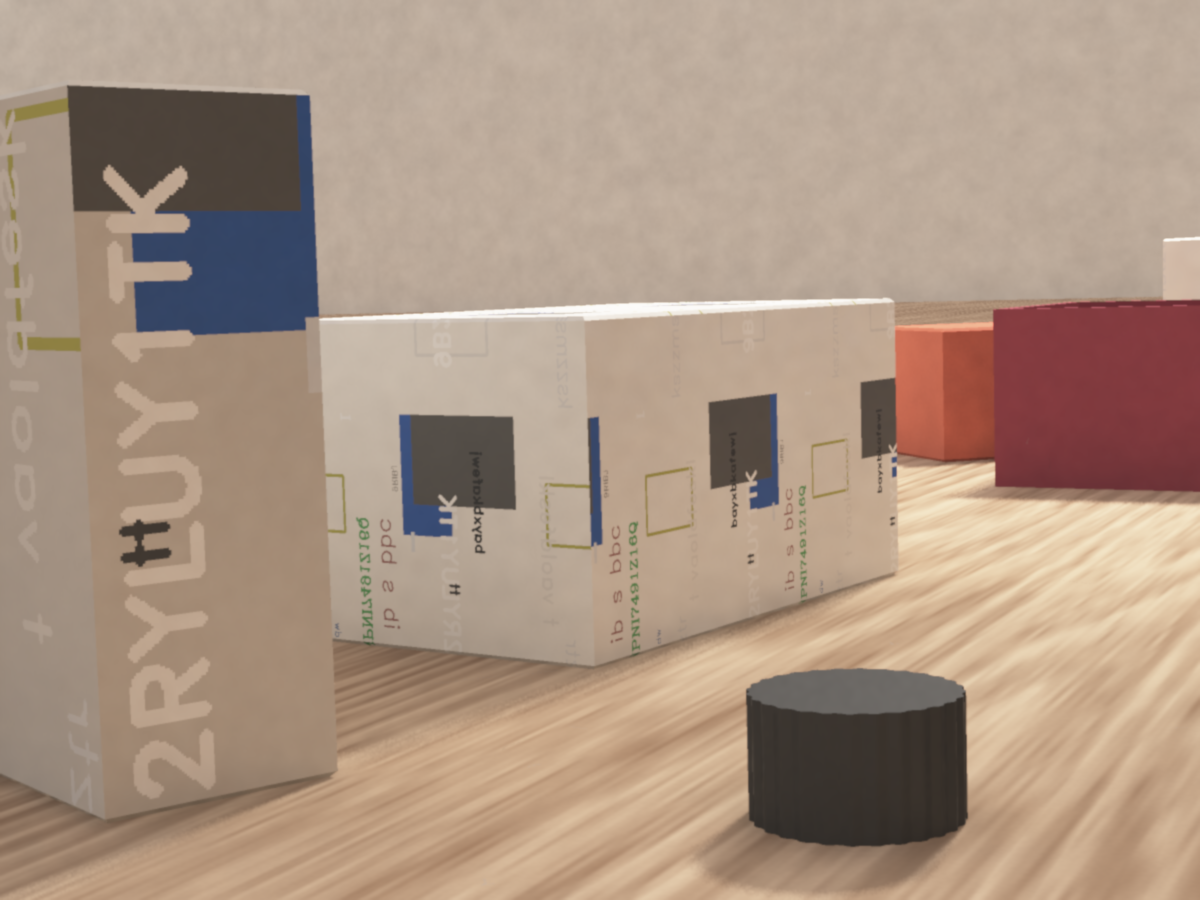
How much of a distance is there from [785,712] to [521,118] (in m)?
4.333

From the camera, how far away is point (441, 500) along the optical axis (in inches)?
14.54

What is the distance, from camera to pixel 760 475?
0.400 m

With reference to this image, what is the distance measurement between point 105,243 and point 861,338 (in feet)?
0.714

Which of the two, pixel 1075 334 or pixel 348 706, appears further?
pixel 1075 334

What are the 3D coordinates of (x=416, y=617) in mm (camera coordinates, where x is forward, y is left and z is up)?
(375, 35, -32)

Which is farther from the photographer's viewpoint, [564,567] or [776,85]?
[776,85]

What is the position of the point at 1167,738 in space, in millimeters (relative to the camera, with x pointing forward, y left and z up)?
(290, -84, -43)

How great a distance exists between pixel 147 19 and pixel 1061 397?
462.5 centimetres

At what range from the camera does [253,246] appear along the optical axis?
10.60 inches

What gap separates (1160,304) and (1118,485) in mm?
107

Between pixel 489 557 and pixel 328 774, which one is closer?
pixel 328 774

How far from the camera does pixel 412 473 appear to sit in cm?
37.3

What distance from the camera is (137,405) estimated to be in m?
0.260

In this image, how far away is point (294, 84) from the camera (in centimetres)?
475.8

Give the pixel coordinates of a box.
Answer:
(603, 472)

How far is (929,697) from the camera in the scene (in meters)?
0.247

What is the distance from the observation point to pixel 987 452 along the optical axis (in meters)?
0.715
